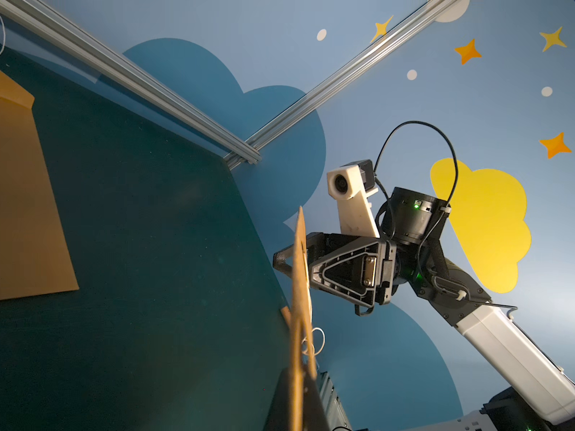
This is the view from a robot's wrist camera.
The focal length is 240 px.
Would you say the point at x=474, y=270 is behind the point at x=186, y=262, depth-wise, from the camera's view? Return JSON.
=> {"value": true}
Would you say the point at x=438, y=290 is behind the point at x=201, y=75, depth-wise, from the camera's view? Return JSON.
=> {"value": false}
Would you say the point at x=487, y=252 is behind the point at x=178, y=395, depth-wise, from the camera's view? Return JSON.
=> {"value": true}
